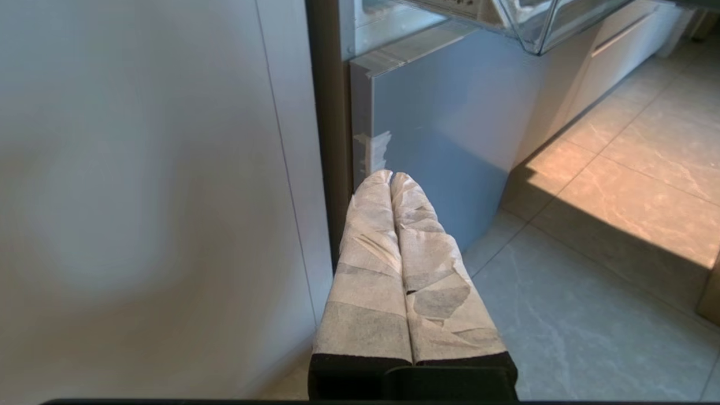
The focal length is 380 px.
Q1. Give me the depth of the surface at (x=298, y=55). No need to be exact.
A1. Approximately 51 cm

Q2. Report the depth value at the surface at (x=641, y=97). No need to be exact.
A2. Approximately 199 cm

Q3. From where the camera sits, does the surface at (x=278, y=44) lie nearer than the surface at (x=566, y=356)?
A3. Yes

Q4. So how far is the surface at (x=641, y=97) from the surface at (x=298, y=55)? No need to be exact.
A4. Approximately 217 cm

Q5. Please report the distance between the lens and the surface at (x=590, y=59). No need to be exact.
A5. Approximately 144 cm

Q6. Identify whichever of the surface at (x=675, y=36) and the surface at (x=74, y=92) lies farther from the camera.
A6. The surface at (x=675, y=36)

